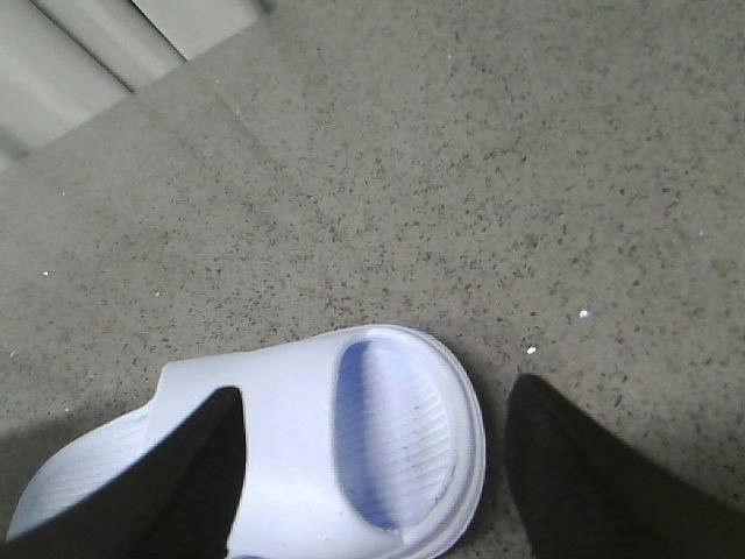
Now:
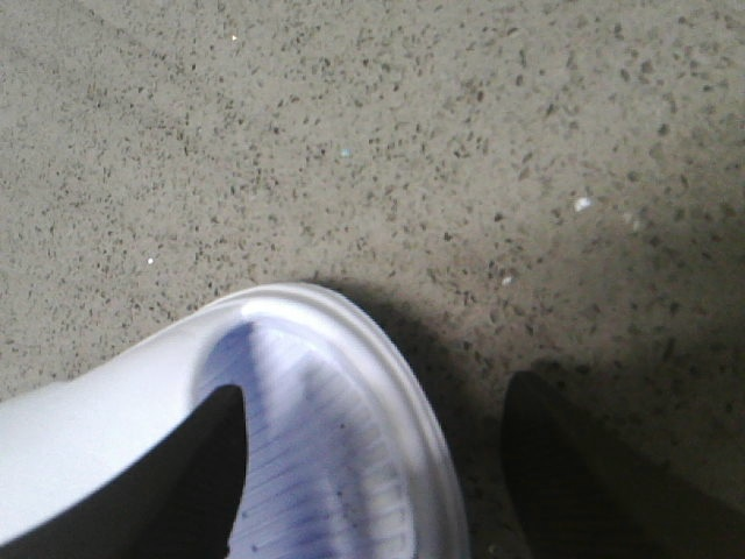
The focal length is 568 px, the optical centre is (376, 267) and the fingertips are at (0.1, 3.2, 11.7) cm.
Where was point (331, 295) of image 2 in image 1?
[426, 335]
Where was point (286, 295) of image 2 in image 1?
[398, 329]
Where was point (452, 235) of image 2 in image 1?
[502, 319]
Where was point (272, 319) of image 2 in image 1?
[385, 341]
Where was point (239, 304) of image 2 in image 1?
[365, 329]
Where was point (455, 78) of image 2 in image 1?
[521, 232]
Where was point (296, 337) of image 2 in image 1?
[398, 354]
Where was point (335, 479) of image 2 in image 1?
[405, 439]
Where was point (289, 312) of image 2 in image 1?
[399, 337]
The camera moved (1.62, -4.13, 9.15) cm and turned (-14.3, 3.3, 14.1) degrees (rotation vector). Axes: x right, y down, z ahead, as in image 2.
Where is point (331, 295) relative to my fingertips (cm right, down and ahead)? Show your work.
In image 1: (426, 335)
Lens distortion: small
With the camera's turn undone = (426, 335) rotated by (14.3, -3.3, -14.1) degrees = (391, 184)
Disparity in y = 184 − 295 = -111 px
Pixels from centre = 184 − 267 = -83 px
Depth = (focal length × move down − pixels from centre × move ahead) / disparity = (568 × (-4.13) − (-83) × 9.15) / (-111) = (-2345.84 − (-759.45)) / (-111) = -1586.39 / (-111) = 14.3 cm
Right of the camera = (x − centre x) × depth / focal length = (331 − 376) × 14.3 / 568 = -1.1 cm
Down from the camera = (y − centre y) × depth / focal length = (295 − 267) × 14.3 / 568 = 0.7 cm
From the fingertips = (right, down, depth) − fingertips = (-1.1, 0.7, 14.3) − (0.1, 3.2, 11.7) = (-1.2, -2.5, 2.6) cm
Between the fingers? no
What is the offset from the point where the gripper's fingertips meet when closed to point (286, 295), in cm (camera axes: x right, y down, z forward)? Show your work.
In image 1: (398, 329)
Lens distortion: small
With the camera's turn undone = (398, 329) rotated by (14.3, -3.3, -14.1) degrees = (362, 185)
Disparity in y = 185 − 295 = -110 px
Pixels from centre = 185 − 267 = -82 px
Depth = (focal length × move down − pixels from centre × move ahead) / disparity = (568 × (-4.13) − (-82) × 9.15) / (-110) = (-2345.84 − (-750.3)) / (-110) = -1595.54 / (-110) = 14.5 cm
Right of the camera = (x − centre x) × depth / focal length = (286 − 376) × 14.5 / 568 = -2.3 cm
Down from the camera = (y − centre y) × depth / focal length = (295 − 267) × 14.5 / 568 = 0.7 cm
From the fingertips = (right, down, depth) − fingertips = (-2.3, 0.7, 14.5) − (0.1, 3.2, 11.7) = (-2.4, -2.5, 2.8) cm
Between the fingers? no
